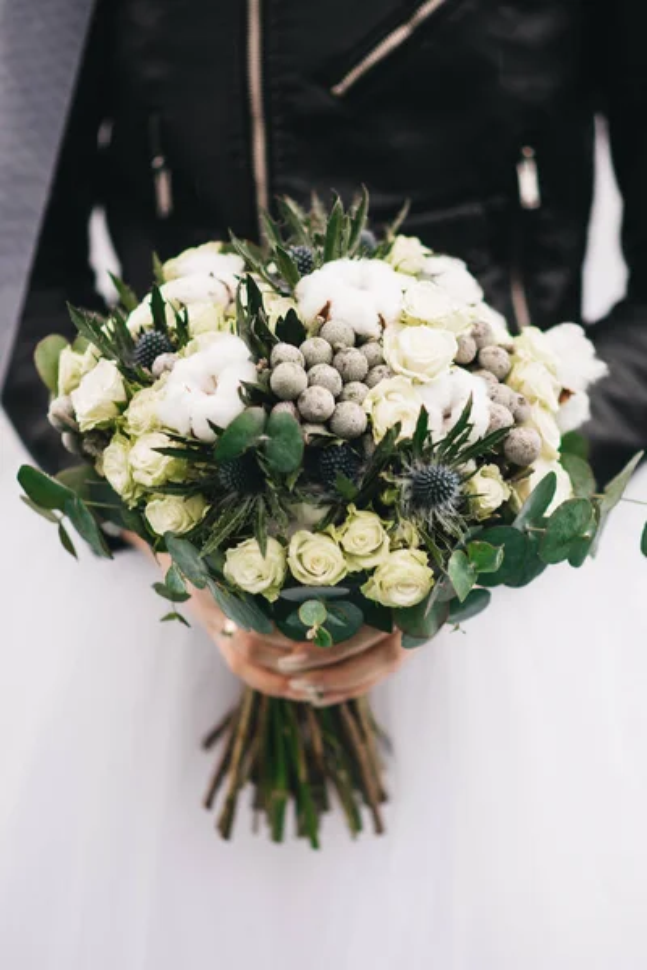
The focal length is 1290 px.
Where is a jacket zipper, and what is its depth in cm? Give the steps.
Pixel: (524, 206)
Endpoints: (518, 328), (529, 146)
Span in the image = sqrt((529 - 518)^2 + (328 - 146)^2) = 182 px
True span ≈ 14.6 cm
Depth = focal length * true span / span in the image = 1290 * 14.6 / 182 = 103.5 cm
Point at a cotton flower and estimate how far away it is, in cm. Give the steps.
Pixel: (206, 387)
Endpoints: (173, 430), (241, 340)
Span in the image = sqrt((241 - 173)^2 + (430 - 340)^2) = 113 px
True span ≈ 6.3 cm
Depth = focal length * true span / span in the image = 1290 * 6.3 / 113 = 71.9 cm
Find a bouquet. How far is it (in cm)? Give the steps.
Pixel: (321, 464)
Endpoints: (277, 202), (379, 828)
Span in the image = sqrt((379 - 277)^2 + (828 - 202)^2) = 634 px
True span ≈ 36.8 cm
Depth = focal length * true span / span in the image = 1290 * 36.8 / 634 = 74.9 cm
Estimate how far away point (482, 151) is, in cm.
100.3
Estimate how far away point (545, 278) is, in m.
1.048
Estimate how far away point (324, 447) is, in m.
0.723
